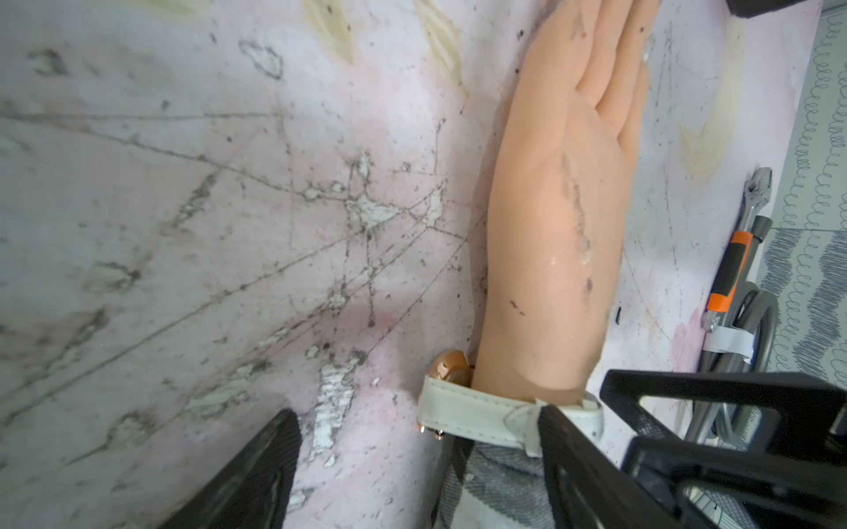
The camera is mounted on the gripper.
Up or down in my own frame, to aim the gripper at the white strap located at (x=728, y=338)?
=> down
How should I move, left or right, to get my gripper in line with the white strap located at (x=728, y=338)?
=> right
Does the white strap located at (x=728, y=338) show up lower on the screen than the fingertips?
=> no
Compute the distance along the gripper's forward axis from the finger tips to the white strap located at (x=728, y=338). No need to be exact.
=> 185 mm
